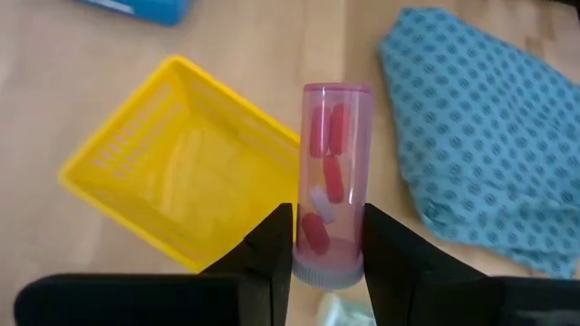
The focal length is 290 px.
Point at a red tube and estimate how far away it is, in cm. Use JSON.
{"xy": [333, 176], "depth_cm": 8.3}
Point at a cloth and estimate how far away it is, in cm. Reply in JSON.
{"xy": [486, 104], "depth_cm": 27.3}
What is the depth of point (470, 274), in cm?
5.9
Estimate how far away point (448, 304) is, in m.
0.05
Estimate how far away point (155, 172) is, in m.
0.26
